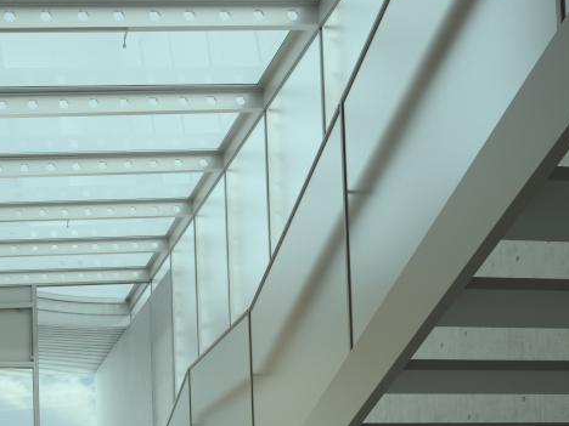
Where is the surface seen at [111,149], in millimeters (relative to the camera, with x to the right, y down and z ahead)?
(-1986, -709, 12408)

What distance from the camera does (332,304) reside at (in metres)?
4.27

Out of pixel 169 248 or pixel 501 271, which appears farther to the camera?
pixel 169 248

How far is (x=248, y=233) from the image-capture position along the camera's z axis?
460 inches

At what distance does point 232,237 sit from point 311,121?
2.83 m

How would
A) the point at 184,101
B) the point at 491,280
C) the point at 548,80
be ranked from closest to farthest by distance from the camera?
the point at 548,80, the point at 491,280, the point at 184,101

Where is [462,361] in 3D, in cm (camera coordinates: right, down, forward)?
(64, 53, 383)

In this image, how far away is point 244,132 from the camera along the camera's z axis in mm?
11979

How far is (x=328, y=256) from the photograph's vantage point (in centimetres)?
435

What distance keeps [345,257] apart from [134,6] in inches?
225

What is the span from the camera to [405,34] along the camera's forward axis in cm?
380

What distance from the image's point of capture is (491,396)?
6139 mm

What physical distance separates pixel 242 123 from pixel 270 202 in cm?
147

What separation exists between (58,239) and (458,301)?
12.5 meters

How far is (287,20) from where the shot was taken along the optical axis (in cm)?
971

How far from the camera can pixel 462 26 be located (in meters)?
3.39

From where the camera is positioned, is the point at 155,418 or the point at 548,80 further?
the point at 155,418

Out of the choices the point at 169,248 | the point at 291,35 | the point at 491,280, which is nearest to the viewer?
the point at 491,280

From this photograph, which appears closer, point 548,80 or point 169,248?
point 548,80

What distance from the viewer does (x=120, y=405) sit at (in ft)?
54.7

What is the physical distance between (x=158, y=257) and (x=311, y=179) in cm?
1236

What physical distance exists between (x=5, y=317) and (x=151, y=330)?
7.86ft

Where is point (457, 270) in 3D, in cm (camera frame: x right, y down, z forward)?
(51, 17, 320)
